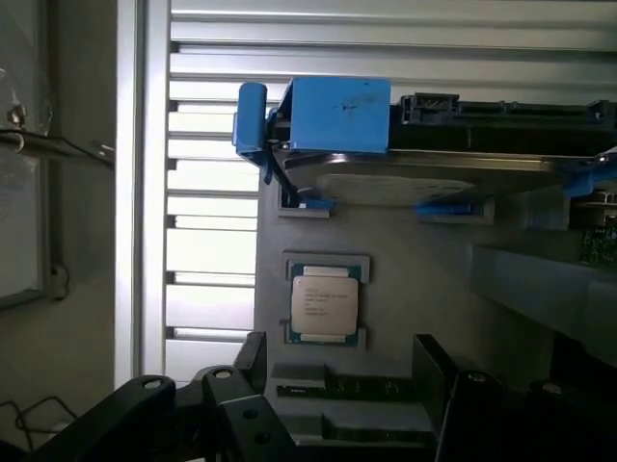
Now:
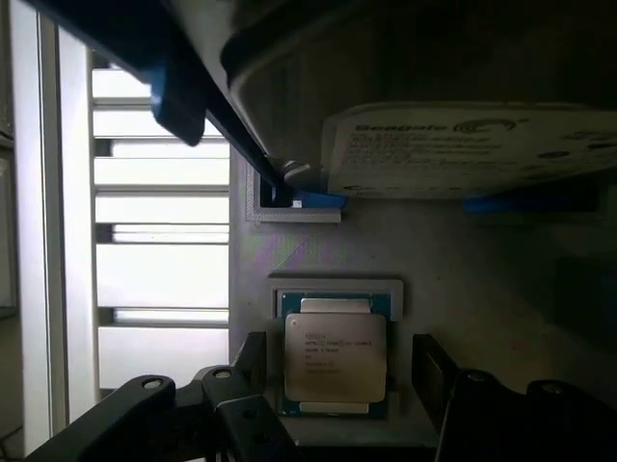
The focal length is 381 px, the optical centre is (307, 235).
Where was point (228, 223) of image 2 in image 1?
[256, 217]
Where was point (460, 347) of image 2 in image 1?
[407, 303]
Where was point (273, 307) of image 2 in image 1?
[285, 272]
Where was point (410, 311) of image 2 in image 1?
[375, 278]
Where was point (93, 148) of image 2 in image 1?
[167, 164]
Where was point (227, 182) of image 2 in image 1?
[256, 189]
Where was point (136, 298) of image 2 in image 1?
[192, 266]
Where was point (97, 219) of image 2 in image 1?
[168, 212]
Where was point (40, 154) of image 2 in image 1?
[132, 167]
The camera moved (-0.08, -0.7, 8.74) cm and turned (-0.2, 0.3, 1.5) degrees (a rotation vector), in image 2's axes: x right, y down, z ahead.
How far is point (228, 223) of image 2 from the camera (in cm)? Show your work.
In image 1: (256, 217)
Lens distortion: small
Corrected for the turn = (256, 217) rotated by (0.2, -0.3, -1.5) degrees = (253, 217)
Shift in x = 253 - 228 = 25 px
Pixels from centre = 253 - 307 = -54 px
Depth = (focal length * move right - pixels from centre * move ahead) / shift = (381 * (-0.08) - (-54) * 8.74) / 25 = (-30.48 - (-471.96)) / 25 = 441.48 / 25 = 17.7 cm
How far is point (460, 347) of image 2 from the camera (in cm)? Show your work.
In image 1: (407, 303)
Lens distortion: small
Corrected for the turn = (407, 303) rotated by (0.2, -0.3, -1.5) degrees = (407, 299)
Shift in x = 407 - 460 = -53 px
Pixels from centre = 407 - 307 = 100 px
Depth = (focal length * move right - pixels from centre * move ahead) / shift = (381 * (-0.08) - 100 * 8.74) / (-53) = (-30.48 - 874) / (-53) = -904.48 / (-53) = 17.1 cm
